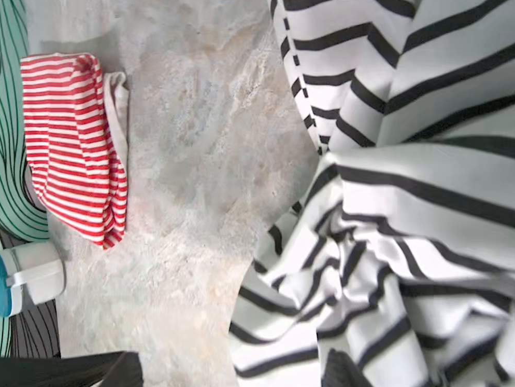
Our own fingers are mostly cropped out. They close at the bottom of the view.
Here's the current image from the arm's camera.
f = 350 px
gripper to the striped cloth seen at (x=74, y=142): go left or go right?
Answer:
My answer: left.
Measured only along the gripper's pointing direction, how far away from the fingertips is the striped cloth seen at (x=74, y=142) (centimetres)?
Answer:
Around 28.6 cm to go.
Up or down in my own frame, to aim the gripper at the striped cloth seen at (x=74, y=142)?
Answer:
It's down.
